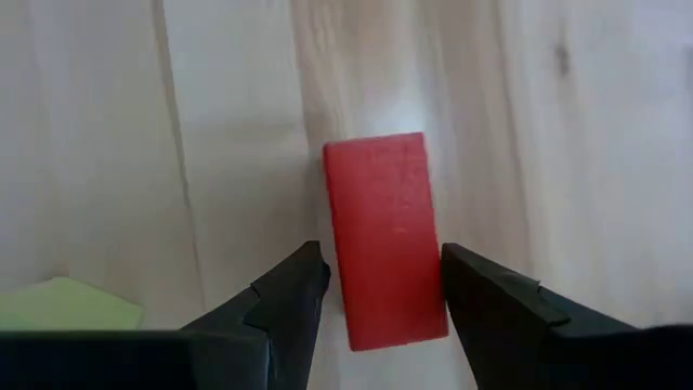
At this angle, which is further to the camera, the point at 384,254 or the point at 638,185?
the point at 638,185

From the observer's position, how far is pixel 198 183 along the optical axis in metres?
0.12

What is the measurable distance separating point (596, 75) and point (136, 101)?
0.564 feet

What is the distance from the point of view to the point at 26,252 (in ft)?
0.39

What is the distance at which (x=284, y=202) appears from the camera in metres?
0.13

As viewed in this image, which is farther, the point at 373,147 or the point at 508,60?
the point at 508,60

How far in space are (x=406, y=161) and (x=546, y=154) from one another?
0.07 metres

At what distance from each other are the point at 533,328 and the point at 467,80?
9.8 cm

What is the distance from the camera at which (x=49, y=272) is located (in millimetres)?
120

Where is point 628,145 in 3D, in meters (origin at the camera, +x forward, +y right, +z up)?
(0.138, 0.110, 0.021)

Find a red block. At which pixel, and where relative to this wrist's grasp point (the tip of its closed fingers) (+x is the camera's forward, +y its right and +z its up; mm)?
[387, 244], offset (-10, 0, 5)

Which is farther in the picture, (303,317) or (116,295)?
(116,295)

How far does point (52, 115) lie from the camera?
4.73 inches

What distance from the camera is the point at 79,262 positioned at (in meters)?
0.12

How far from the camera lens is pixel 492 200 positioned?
13.3cm

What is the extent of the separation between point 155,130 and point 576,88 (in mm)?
158

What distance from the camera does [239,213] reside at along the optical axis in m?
0.12

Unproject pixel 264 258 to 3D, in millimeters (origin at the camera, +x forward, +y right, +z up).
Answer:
(126, -31, -22)
